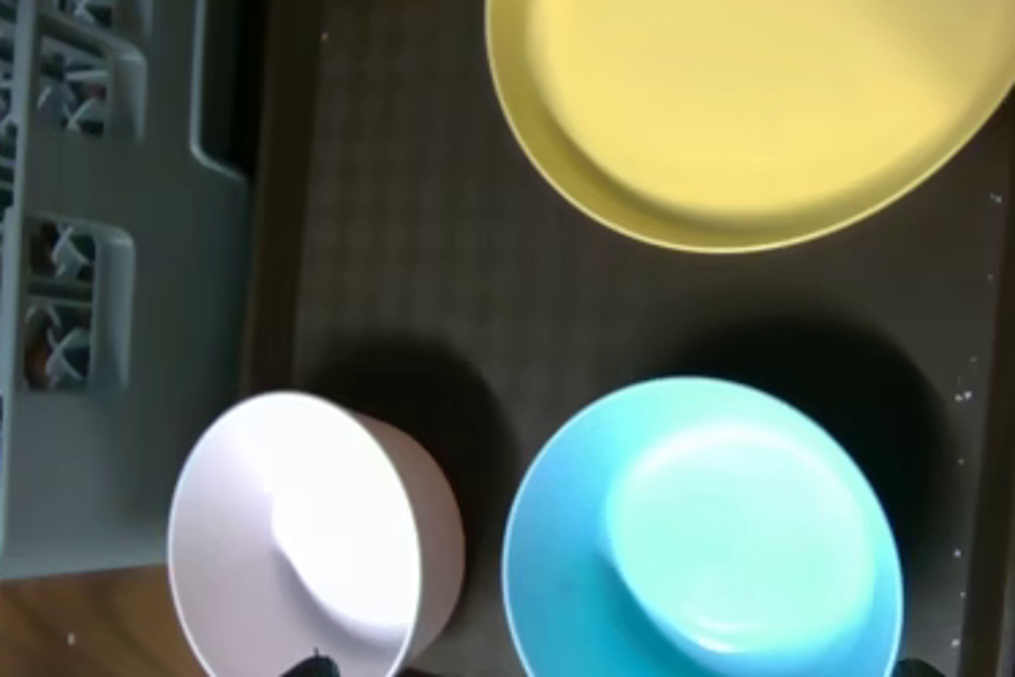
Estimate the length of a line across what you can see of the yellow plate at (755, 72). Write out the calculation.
Real size ≈ 16.4 cm
Edges: (499, 89), (1008, 89)
Apparent size = 1008 − 499 = 509 px
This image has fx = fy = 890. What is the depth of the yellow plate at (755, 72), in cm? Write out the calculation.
Depth = focal length × real size ÷ apparent size = 890 × 16.4 ÷ 509 = 28.7 cm
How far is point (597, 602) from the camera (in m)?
0.293
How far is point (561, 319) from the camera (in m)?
0.322
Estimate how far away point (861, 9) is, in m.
0.274
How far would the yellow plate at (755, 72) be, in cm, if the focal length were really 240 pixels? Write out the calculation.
Depth = focal length × real size ÷ apparent size = 240 × 16.4 ÷ 509 = 7.7 cm
